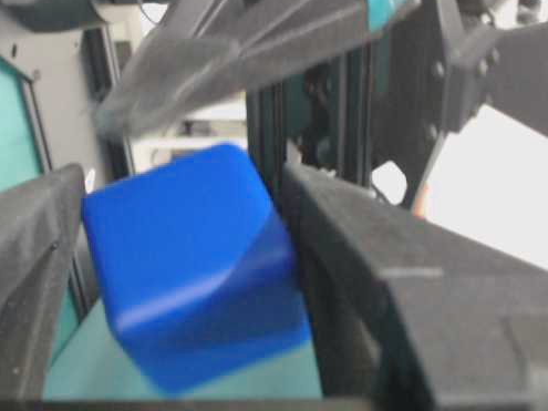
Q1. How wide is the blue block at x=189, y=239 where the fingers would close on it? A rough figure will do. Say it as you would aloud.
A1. four centimetres

